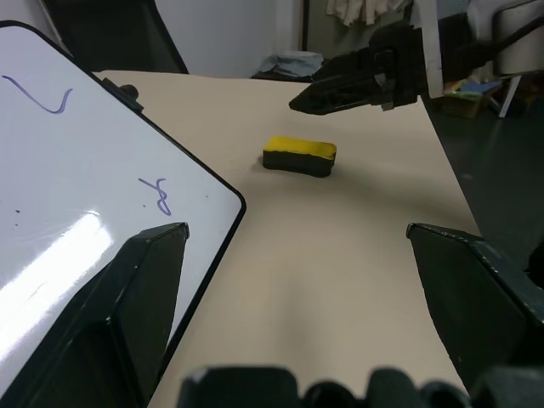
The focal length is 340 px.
the spot at (280, 339) depth: 0.186 m.
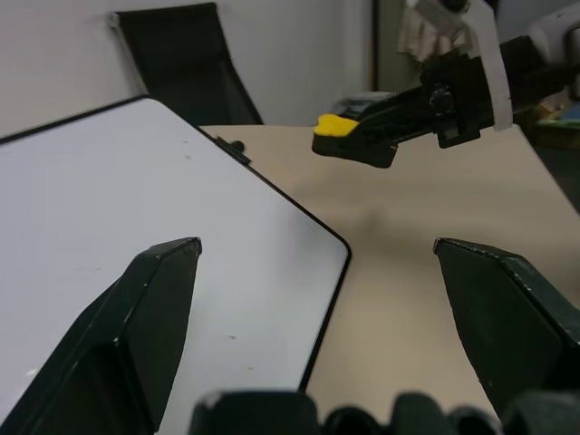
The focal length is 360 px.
the spot at (546, 292) depth: 0.066 m.
